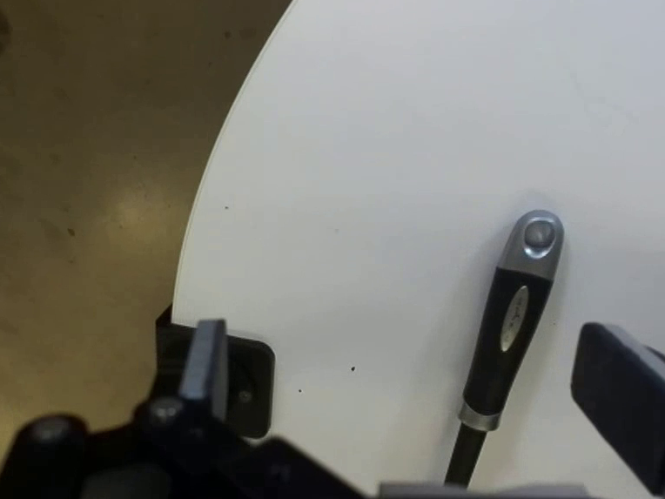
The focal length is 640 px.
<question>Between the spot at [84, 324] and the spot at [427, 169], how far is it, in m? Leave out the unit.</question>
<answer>1.264</answer>
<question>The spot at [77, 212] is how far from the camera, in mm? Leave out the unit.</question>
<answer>1335</answer>
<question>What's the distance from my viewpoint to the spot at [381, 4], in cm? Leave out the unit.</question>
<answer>34.2</answer>
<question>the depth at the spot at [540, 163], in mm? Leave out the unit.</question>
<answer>349</answer>
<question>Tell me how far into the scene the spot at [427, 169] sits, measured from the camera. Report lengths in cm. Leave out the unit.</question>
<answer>36.3</answer>
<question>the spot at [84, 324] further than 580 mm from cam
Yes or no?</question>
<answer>yes</answer>
